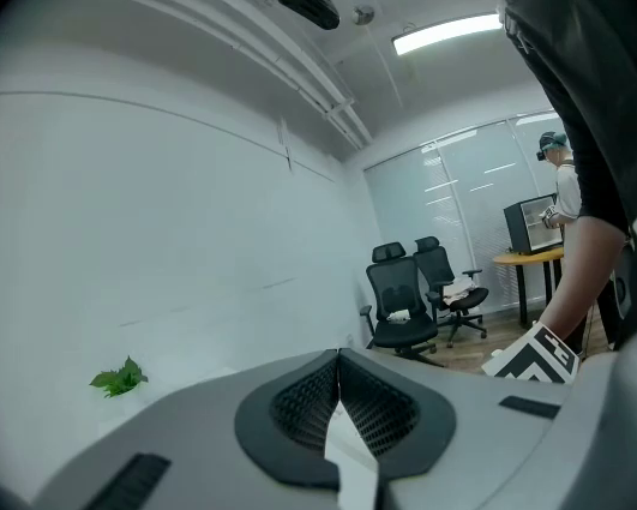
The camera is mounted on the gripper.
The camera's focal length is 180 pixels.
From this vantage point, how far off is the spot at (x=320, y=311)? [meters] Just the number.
1.429
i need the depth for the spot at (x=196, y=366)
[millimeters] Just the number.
641
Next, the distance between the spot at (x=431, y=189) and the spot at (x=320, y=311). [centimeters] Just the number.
209.3
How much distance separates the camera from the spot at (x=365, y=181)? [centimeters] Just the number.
252.8
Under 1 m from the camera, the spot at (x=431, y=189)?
no
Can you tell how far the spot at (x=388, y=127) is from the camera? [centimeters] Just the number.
226.5
